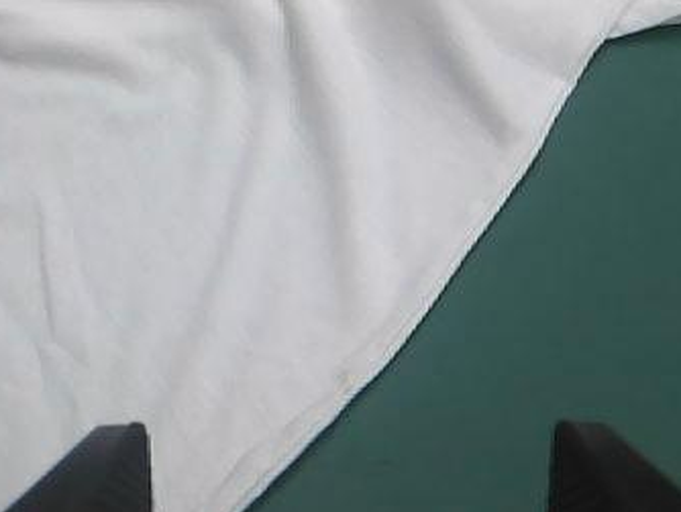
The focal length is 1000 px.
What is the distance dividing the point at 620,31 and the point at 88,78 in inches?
8.97

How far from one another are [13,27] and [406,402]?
0.24 metres

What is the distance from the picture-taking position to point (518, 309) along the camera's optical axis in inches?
14.71

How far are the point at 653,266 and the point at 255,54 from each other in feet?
0.61

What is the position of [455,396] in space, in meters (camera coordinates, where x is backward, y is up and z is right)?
(-0.358, -0.050, 0.041)

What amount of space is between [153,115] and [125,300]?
8.5 centimetres

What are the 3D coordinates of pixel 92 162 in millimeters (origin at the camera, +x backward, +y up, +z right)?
(-407, 38, -100)

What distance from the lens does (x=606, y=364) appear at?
0.36m

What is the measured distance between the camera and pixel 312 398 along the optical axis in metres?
0.36

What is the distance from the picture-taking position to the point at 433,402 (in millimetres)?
357

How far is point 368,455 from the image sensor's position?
349 millimetres

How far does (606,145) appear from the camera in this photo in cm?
40.6

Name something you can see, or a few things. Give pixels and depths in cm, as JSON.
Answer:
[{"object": "shirt", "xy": [51, 156], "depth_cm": 40.9}]

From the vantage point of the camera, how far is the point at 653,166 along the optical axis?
1.316 ft

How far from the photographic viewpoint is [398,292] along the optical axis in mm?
377
